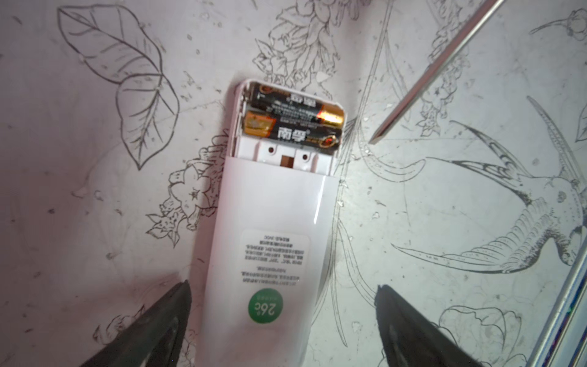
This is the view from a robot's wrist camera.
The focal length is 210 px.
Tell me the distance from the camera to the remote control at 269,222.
3.5 inches
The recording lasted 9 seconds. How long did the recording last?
The recording lasted 9 seconds.
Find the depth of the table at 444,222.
5.2 inches
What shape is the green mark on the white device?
Round, like a circle
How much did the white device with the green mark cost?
The photo doesn't show what it cost, so I can't tell.
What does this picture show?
A white remote control with its two batteries exposed lies on a pale surface printed with leaves and a bird, with dark gripper tips at the bottom edge.
